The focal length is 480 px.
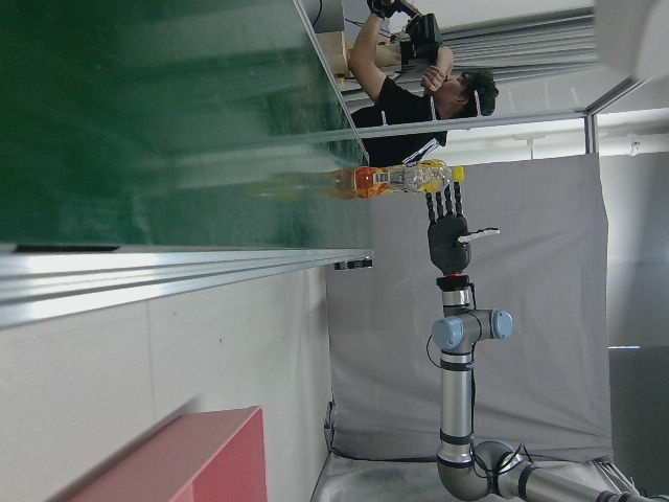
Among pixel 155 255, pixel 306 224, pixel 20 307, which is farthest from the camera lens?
pixel 306 224

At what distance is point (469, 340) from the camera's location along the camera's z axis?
1.176 meters

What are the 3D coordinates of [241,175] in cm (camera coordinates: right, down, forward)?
(-5.8, -4.6, 29.8)

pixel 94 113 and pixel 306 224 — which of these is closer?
pixel 94 113

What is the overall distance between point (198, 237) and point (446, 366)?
1.053 m

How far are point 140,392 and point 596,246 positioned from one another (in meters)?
1.502

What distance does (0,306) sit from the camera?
12.3 cm

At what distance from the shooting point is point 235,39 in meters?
0.301

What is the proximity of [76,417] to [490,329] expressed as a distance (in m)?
0.991

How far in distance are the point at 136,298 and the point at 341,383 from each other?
1.590 m

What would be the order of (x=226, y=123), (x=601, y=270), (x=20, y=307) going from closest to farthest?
1. (x=20, y=307)
2. (x=226, y=123)
3. (x=601, y=270)

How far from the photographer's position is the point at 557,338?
1.596 metres

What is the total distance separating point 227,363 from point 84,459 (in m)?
0.351

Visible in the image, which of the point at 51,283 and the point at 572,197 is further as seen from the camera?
the point at 572,197

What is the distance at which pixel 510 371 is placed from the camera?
5.309 feet

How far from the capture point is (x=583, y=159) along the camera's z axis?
158.1 centimetres

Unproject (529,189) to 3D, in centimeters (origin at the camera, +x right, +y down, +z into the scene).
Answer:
(64.2, -20.2, 160.3)

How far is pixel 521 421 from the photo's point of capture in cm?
161.5

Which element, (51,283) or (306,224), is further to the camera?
(306,224)

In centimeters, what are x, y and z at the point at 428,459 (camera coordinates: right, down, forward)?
(31.0, 70.6, 162.8)

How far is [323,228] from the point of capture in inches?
24.03

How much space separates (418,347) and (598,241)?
2.248 feet

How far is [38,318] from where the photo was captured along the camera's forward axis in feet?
0.441
